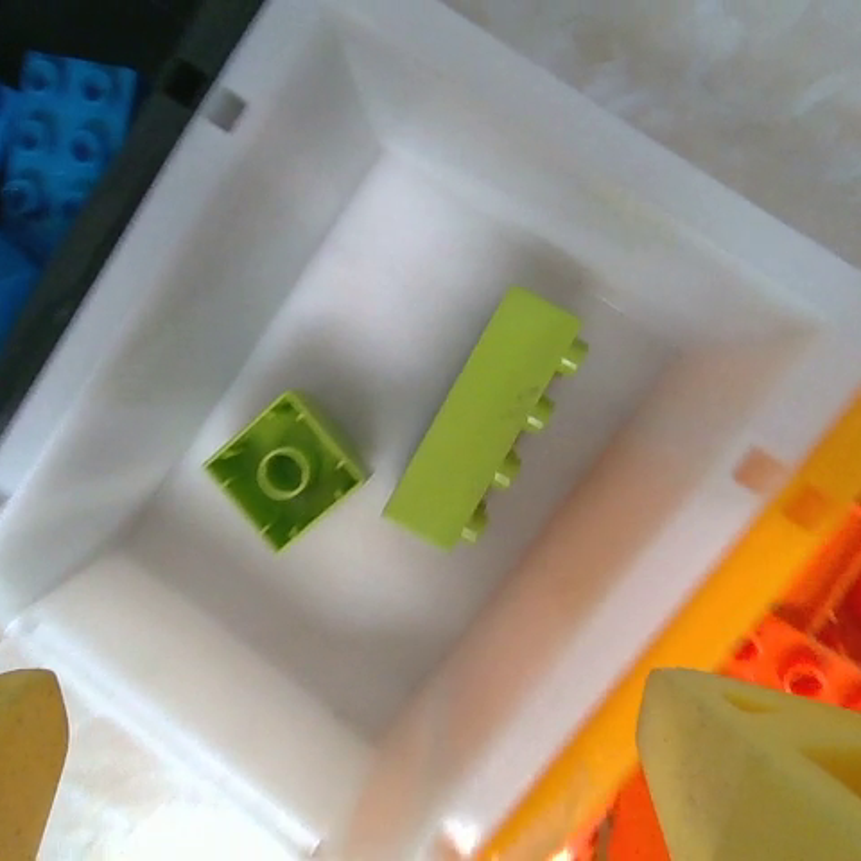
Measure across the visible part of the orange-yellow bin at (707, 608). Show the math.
Actual span ≈ 1.1 cm
Opposite edges: (696, 592), (747, 634)
Apparent span = sqrt((747 - 696)^2 + (634 - 592)^2) = 66 px
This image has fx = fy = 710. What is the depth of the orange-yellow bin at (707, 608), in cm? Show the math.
Depth = focal length * actual span / apparent span = 710 * 1.1 / 66 = 11.8 cm
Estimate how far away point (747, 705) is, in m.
0.079
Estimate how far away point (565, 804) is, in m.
0.125
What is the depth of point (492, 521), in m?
0.201
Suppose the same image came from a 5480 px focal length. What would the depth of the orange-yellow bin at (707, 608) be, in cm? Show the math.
Depth = focal length * actual span / apparent span = 5480 * 1.1 / 66 = 91.3 cm
